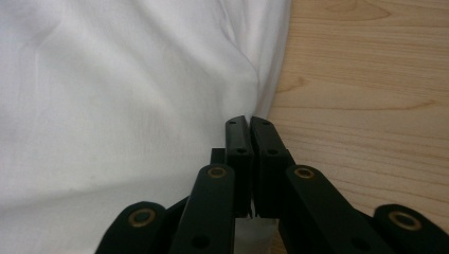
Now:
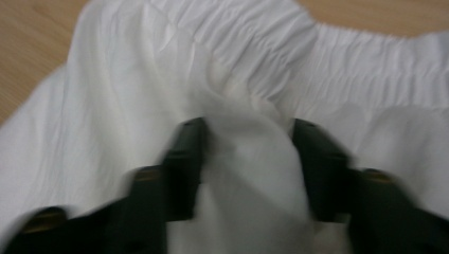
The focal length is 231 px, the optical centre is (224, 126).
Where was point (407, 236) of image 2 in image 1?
on the gripper
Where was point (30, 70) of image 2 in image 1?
out of view
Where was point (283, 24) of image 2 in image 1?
out of view
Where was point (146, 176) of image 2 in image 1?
on the gripper
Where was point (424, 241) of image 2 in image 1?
on the gripper
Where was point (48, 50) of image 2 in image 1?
out of view
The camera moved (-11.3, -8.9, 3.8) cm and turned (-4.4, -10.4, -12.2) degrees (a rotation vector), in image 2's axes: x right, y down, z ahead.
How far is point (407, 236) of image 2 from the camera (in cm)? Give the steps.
In image 1: it moves with the camera, so can't triangulate
Estimated depth ≈ 5.0 cm
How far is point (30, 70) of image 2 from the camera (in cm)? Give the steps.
In image 1: out of view, so can't triangulate
Estimated depth ≈ 18.1 cm
